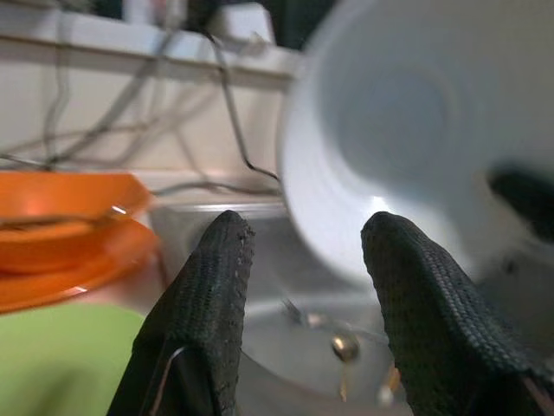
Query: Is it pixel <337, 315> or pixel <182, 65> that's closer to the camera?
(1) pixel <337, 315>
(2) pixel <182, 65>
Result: 2
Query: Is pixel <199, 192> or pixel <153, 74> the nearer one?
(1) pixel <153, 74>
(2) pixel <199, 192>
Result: 1
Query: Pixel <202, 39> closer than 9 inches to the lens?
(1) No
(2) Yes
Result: 1
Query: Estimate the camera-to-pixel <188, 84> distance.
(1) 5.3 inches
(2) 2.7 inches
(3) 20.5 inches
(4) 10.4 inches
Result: 3
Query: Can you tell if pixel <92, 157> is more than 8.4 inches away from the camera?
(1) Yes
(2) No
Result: 1
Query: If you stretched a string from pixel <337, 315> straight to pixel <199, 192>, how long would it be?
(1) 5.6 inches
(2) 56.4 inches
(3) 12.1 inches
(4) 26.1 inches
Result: 3
